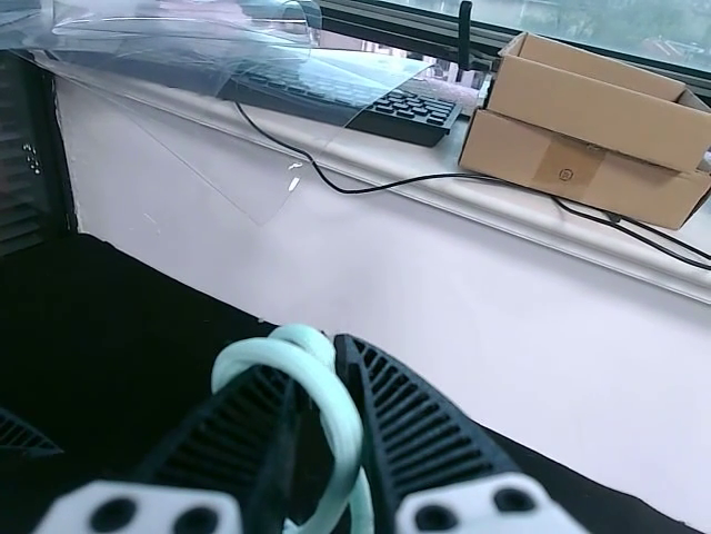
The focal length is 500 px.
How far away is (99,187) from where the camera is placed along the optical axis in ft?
2.025

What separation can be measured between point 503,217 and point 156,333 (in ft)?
1.345

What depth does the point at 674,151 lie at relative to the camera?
344 millimetres

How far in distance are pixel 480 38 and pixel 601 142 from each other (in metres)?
0.378

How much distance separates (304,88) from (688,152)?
12.10 inches

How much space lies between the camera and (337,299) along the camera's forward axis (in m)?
0.533

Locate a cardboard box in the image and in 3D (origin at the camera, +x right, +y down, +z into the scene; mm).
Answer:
[589,124], at (154, -99, 349)

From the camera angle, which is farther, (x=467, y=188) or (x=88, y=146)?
(x=88, y=146)

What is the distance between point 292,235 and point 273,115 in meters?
0.124

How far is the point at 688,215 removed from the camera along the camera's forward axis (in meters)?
0.371

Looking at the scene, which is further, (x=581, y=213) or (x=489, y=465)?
(x=581, y=213)

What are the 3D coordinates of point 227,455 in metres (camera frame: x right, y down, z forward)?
(-0.025, 0.034, 0.090)

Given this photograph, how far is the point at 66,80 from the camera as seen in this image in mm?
540

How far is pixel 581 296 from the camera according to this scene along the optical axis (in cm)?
41.8

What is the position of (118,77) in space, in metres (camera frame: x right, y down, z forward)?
(-0.234, -0.178, 0.473)

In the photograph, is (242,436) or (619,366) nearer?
(242,436)

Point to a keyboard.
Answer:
[379,104]

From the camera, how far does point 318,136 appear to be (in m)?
0.425

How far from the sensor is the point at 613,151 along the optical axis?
14.07 inches

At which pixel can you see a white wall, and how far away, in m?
[500,302], 0.452 m
